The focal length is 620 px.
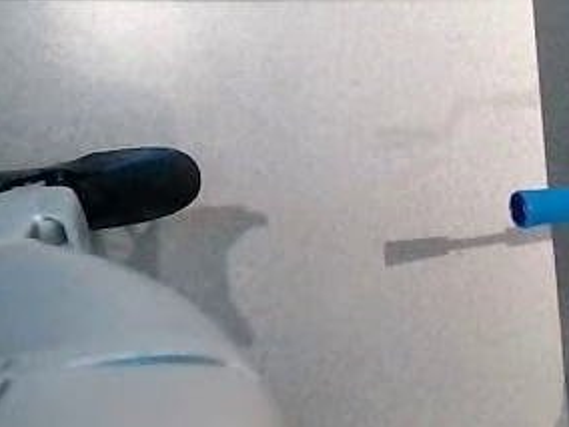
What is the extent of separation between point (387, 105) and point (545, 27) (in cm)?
26.7

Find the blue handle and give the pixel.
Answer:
[563, 203]

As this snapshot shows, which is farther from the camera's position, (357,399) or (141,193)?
(357,399)

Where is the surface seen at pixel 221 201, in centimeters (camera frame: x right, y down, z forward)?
(-6.3, -1.4, 67.0)

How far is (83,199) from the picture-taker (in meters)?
0.612

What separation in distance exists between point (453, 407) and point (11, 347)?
66.6 centimetres

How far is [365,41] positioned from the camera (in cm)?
70.1

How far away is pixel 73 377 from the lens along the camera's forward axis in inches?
6.43

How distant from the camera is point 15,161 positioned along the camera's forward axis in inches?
24.79

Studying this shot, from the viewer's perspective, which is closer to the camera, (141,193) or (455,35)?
(141,193)

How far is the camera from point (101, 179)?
0.621 meters

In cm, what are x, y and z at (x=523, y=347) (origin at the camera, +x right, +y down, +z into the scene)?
(30.7, 17.6, 78.0)

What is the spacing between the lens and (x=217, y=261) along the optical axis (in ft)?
2.204

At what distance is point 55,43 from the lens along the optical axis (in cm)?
62.9

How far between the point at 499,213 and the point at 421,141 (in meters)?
0.148

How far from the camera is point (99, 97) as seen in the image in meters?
0.640

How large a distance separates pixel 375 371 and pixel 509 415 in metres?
0.204

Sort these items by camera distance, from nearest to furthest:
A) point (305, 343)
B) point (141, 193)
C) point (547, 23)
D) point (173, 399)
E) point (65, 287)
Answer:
point (173, 399)
point (65, 287)
point (141, 193)
point (305, 343)
point (547, 23)
